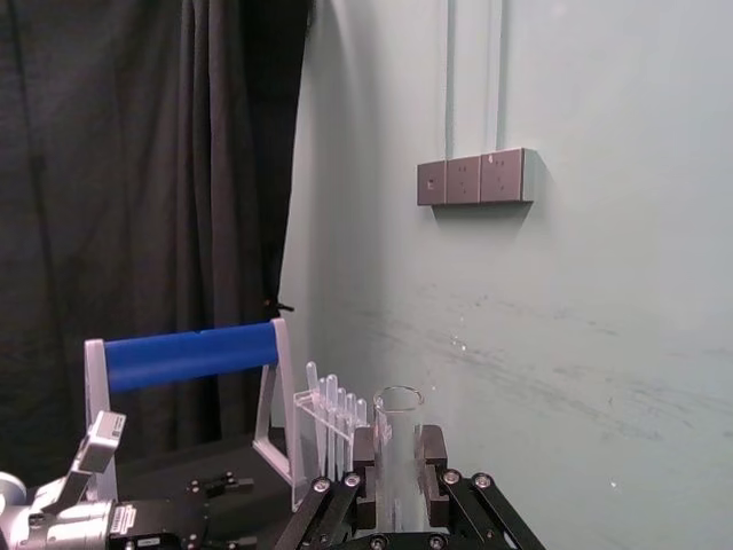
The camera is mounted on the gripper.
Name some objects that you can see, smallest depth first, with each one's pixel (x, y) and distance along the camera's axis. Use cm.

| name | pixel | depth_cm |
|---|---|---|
| clear test tube | [361, 405] | 59.1 |
| clear test tube | [349, 399] | 60.6 |
| clear test tube | [340, 411] | 63.3 |
| clear test tube | [331, 379] | 64.5 |
| clear test tube | [313, 383] | 68.7 |
| clear test tube rack | [323, 432] | 69.6 |
| clear test tube | [321, 426] | 69.8 |
| wall power socket | [496, 177] | 81.3 |
| black curtain | [147, 146] | 121.3 |

